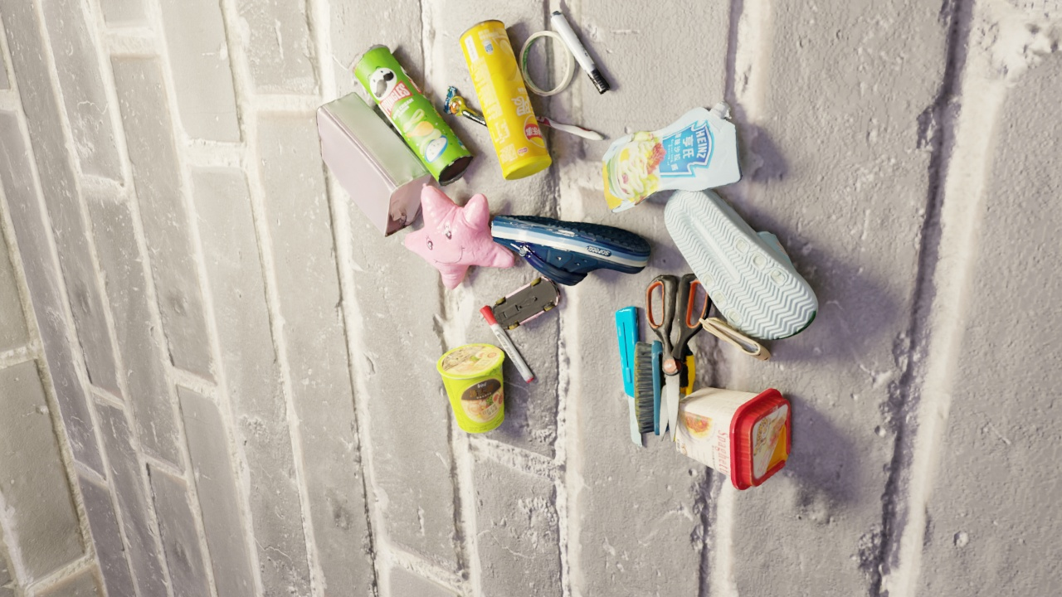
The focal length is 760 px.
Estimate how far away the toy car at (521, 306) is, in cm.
119.3
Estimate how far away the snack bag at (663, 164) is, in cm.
97.2
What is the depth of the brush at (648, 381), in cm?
108.5
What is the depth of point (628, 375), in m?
1.119
